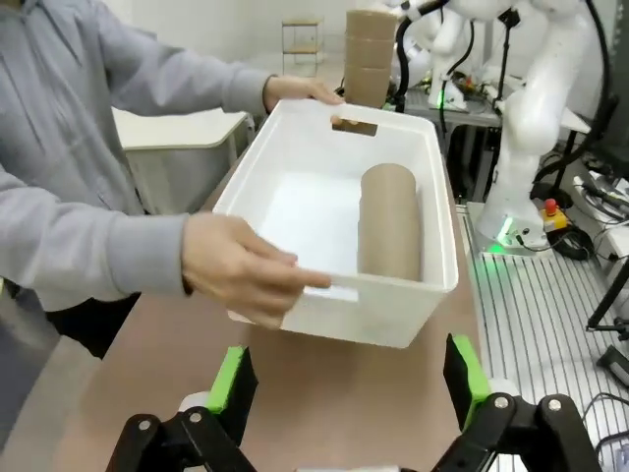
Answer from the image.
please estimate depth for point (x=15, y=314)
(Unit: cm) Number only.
162.5
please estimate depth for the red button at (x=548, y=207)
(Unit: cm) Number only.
90.6
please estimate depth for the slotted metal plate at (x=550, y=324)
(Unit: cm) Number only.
69.2
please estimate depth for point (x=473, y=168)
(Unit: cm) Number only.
235.1
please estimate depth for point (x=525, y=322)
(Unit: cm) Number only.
70.7
